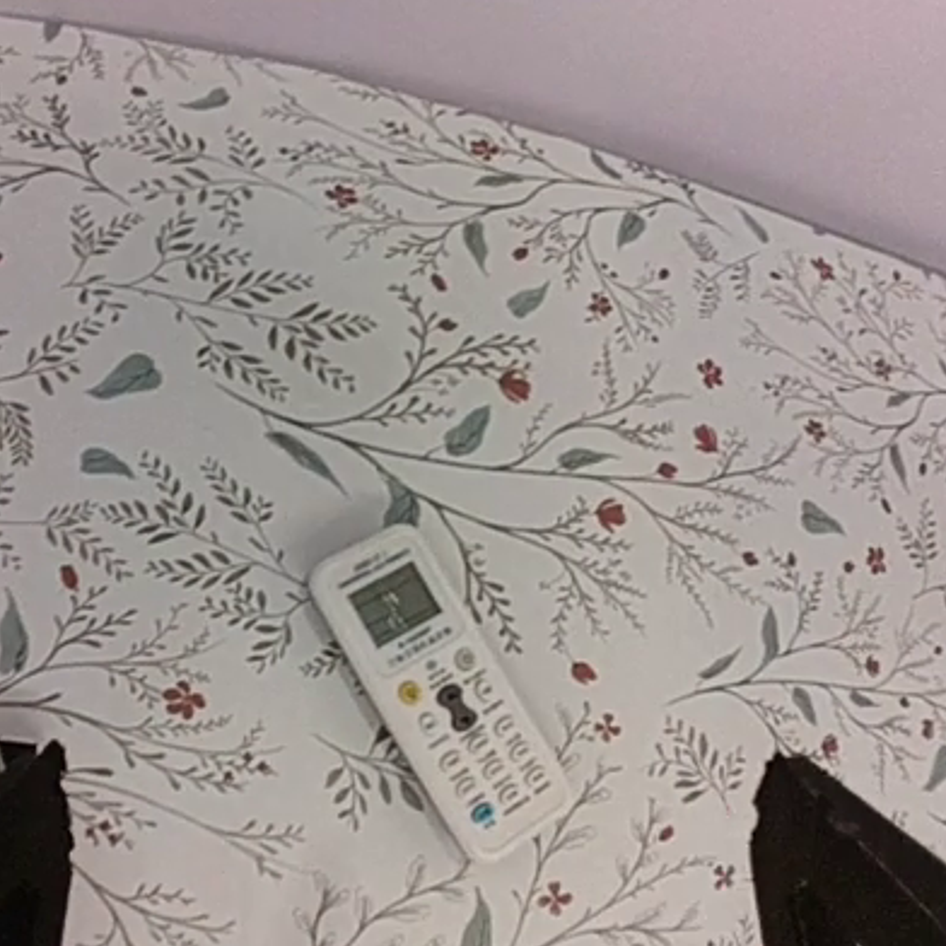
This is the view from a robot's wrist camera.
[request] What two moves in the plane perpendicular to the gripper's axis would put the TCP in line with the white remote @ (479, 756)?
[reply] Aligning the claw with the white remote @ (479, 756) in the end effector's frame takes 1 inch right and 6 inches down.
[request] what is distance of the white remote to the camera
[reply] The z-distance from the camera to the white remote is 11 inches.
